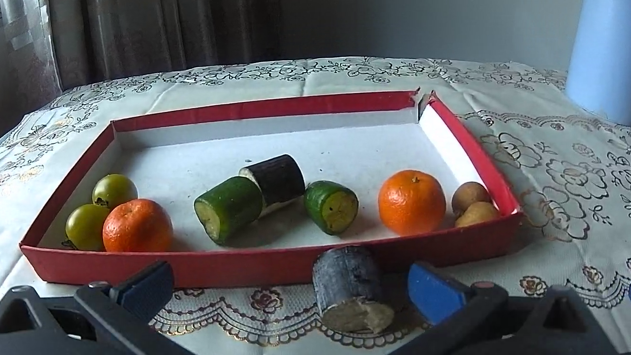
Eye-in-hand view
Prompt: To get the orange at (411, 199) out of the picture by the shortest sideways route, do I slide it left or right?
A) left
B) right
Response: B

Prompt: From which side should air be blown at the orange at (411, 199) to move it away from the photo's middle, right or left?
A) right
B) left
Response: B

